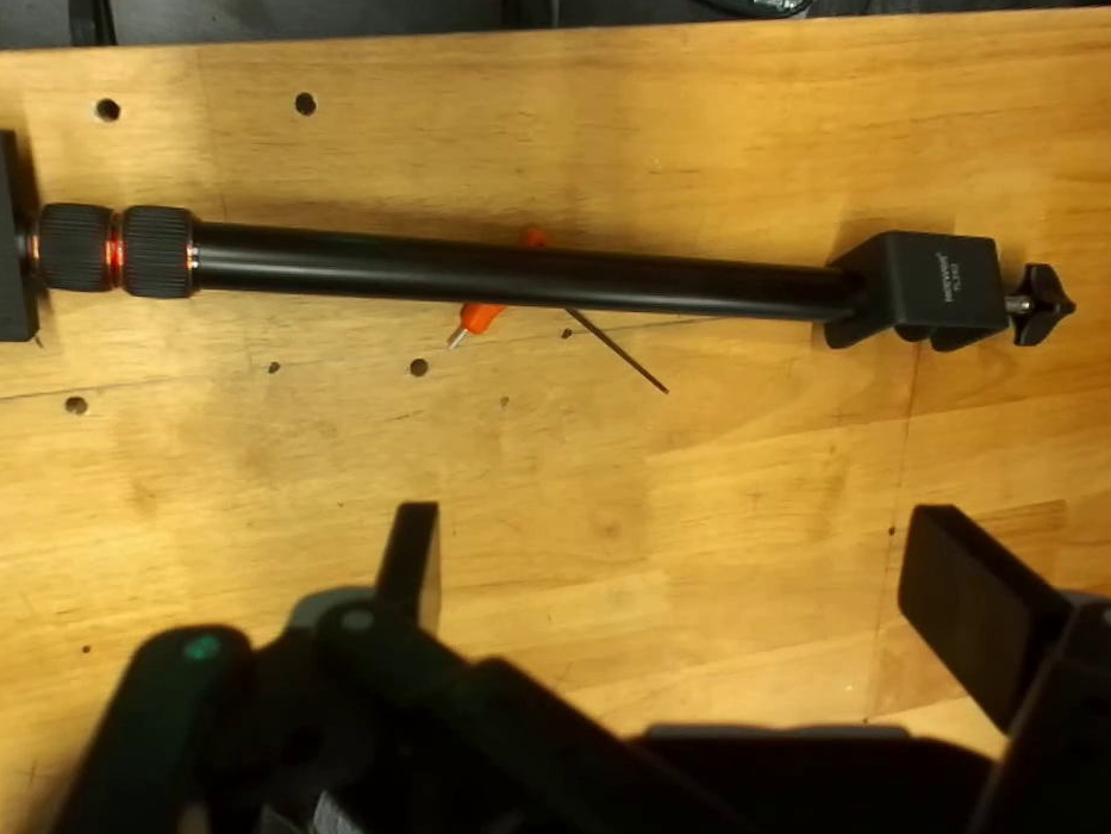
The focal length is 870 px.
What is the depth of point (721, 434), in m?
0.495
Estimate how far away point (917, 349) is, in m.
0.506
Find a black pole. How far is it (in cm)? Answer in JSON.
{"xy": [509, 274], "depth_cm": 38.8}
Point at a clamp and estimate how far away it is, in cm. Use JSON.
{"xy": [943, 287], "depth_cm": 44.0}
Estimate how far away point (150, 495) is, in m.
0.426
